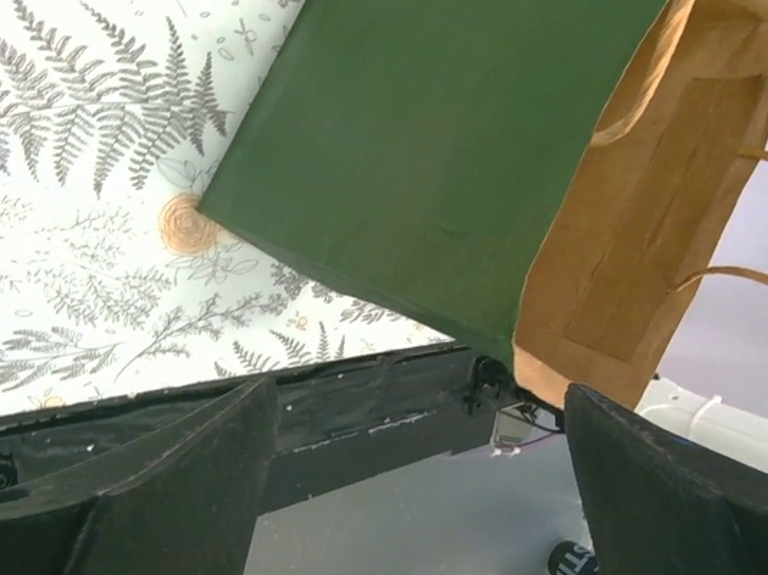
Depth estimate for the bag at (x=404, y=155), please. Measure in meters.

0.228 meters

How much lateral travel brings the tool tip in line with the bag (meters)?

0.007 meters left

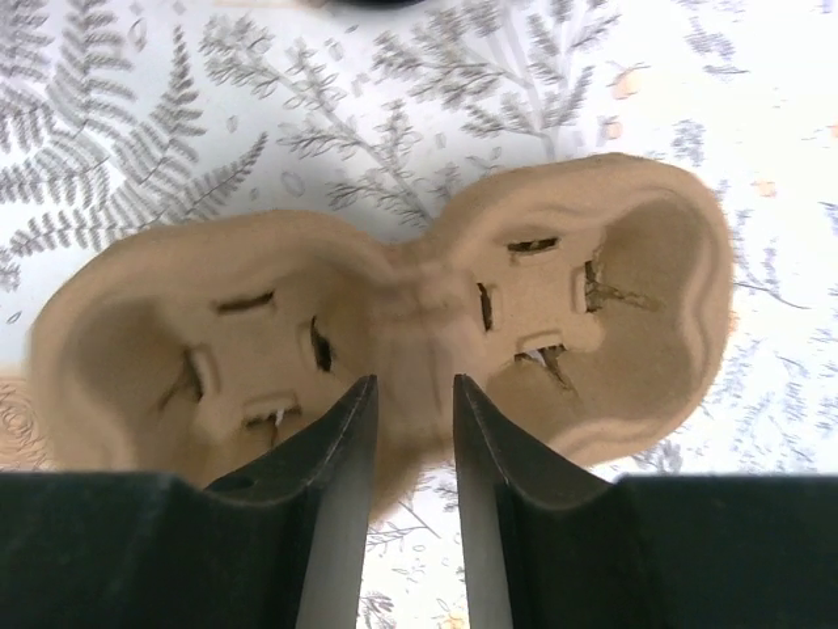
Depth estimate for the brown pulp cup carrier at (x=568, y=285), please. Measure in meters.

0.212 meters

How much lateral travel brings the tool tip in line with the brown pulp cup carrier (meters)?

0.063 meters right

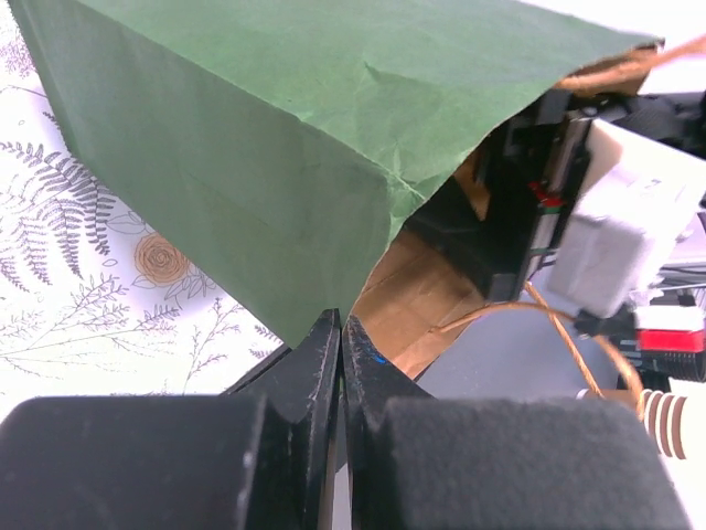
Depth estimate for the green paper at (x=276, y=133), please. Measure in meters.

0.130 meters

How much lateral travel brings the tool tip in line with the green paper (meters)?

0.019 meters left

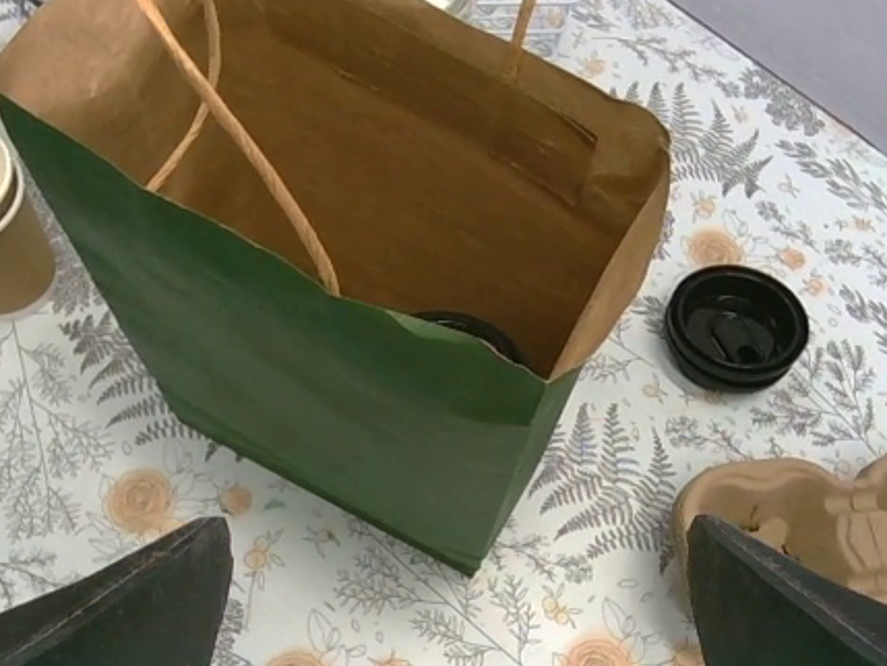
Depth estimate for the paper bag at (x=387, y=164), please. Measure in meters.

0.368 meters

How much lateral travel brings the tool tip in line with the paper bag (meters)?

0.034 meters left

